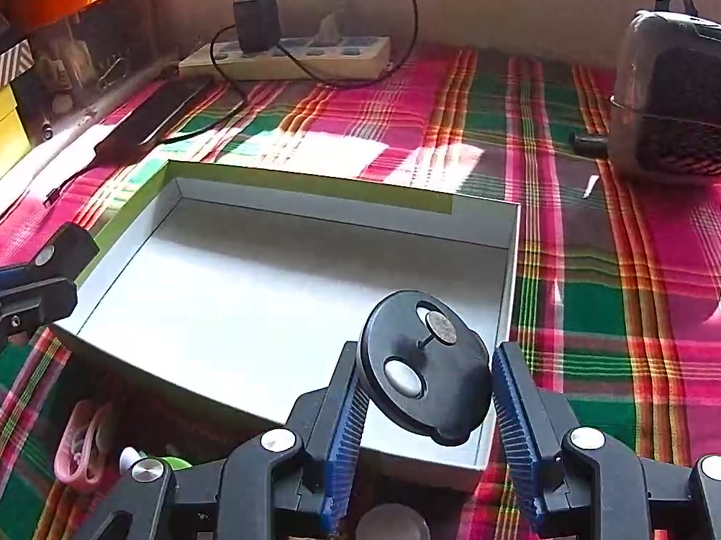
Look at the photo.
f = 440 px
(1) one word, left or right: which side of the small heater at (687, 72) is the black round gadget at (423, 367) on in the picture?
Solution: Left.
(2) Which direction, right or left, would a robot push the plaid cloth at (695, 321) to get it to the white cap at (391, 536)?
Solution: Left.
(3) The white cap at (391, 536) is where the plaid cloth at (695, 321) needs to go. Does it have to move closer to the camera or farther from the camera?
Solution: Closer.
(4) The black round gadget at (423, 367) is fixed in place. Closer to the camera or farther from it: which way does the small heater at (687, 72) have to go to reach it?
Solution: Closer.
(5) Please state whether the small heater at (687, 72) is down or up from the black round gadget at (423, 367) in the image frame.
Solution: Up.
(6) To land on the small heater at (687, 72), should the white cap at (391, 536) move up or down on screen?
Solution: Up.
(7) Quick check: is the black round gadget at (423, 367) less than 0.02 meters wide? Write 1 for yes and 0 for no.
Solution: 0
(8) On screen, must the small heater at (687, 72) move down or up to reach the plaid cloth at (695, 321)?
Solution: Down.
